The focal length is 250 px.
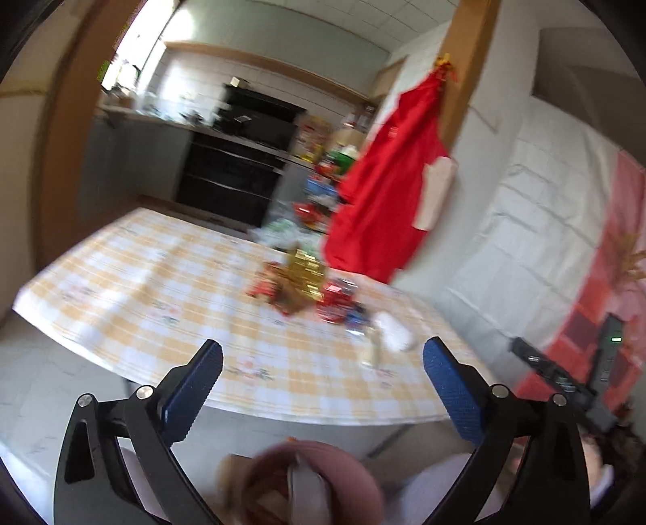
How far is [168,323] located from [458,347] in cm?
83.1

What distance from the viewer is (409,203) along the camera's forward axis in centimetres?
80.8

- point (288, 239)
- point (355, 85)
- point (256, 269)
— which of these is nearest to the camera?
point (256, 269)

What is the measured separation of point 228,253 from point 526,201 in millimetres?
1175

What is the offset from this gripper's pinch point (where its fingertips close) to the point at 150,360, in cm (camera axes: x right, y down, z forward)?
(-24.9, 9.9, 15.1)

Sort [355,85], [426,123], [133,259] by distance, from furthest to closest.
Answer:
[355,85] → [426,123] → [133,259]

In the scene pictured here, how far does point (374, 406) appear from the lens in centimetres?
39.1

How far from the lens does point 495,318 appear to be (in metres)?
0.862

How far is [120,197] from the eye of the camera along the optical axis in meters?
1.371

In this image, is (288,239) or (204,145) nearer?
(288,239)

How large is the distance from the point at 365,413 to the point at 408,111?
3.068 feet

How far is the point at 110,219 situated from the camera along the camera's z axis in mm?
1252

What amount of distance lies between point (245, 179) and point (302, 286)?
67.92 inches

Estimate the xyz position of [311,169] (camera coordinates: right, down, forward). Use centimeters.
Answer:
(-8.2, -84.7, 201.4)

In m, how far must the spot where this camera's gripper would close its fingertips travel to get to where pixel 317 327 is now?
0.423

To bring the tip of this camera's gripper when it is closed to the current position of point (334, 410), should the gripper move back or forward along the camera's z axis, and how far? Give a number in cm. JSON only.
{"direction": "forward", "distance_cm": 22.3}

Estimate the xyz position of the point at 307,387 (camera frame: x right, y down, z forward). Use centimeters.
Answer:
(-2.3, 19.8, 37.8)

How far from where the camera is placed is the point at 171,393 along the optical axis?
2.60 inches

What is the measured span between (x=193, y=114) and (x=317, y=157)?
1371 millimetres

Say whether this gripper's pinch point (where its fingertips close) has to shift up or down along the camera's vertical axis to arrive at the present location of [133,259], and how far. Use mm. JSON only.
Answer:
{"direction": "up", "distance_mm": 56}

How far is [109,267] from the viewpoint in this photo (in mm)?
380

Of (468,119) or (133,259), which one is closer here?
(133,259)

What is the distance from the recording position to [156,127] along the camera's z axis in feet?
4.816

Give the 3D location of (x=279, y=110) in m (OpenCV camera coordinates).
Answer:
(-0.425, -1.584, 2.116)

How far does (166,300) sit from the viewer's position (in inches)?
15.82

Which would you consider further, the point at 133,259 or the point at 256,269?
the point at 256,269

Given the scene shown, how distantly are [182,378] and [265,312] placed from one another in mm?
449
